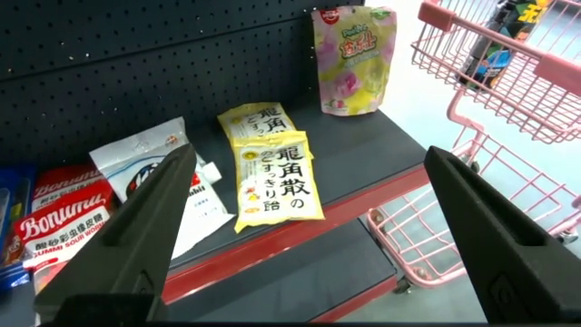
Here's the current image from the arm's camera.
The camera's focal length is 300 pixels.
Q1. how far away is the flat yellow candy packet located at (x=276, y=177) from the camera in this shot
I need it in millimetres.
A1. I'd say 478 millimetres.

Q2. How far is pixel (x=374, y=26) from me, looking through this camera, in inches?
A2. About 21.9 inches.

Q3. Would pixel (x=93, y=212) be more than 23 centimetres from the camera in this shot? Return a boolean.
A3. true

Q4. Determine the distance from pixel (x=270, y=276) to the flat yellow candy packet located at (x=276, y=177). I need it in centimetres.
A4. About 41.2 centimetres apart.

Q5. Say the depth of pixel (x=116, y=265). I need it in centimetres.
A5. The depth is 7.3 centimetres.

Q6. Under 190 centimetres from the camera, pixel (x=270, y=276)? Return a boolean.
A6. true

